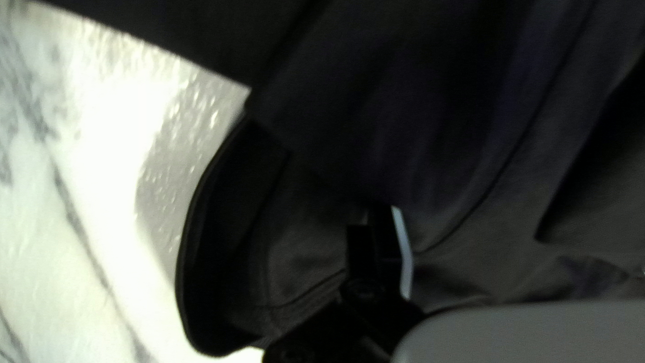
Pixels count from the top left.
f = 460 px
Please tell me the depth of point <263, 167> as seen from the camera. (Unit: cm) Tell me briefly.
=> Point <263, 167> is at a depth of 16.4 cm.
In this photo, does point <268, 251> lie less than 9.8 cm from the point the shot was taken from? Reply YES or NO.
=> NO.
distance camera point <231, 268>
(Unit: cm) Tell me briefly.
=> The camera is separated from point <231, 268> by 17.8 cm.
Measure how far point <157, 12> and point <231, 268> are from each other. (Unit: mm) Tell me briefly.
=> Between point <157, 12> and point <231, 268>, the distance is 93 mm.
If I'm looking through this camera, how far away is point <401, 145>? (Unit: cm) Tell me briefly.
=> From the lens, point <401, 145> is about 15.7 cm away.
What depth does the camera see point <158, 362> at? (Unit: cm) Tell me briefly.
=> Relative to the camera, point <158, 362> sits at a depth of 21.7 cm.
